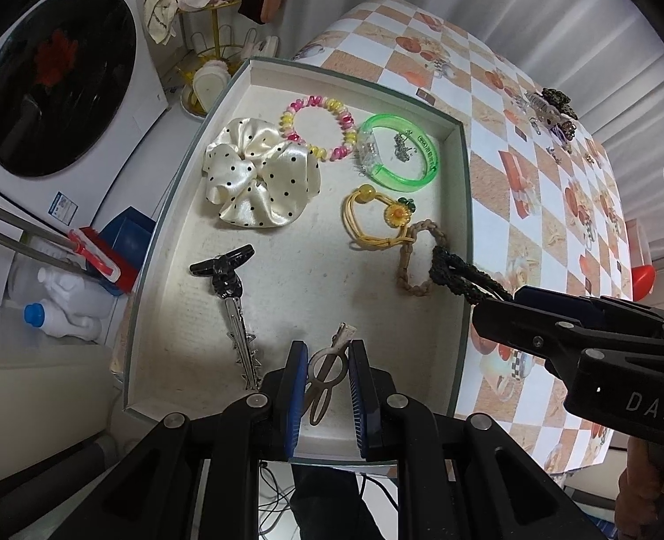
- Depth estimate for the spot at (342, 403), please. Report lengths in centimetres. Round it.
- Its depth is about 17 centimetres.
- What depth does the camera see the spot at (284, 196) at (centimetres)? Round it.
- Around 16 centimetres.
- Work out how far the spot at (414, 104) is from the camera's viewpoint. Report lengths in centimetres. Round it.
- I'd estimate 21 centimetres.
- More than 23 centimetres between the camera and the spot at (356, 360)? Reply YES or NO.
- NO
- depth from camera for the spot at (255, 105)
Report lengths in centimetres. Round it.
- About 21 centimetres.
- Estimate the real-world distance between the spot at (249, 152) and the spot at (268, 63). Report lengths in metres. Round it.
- Around 0.11 metres, point to point.
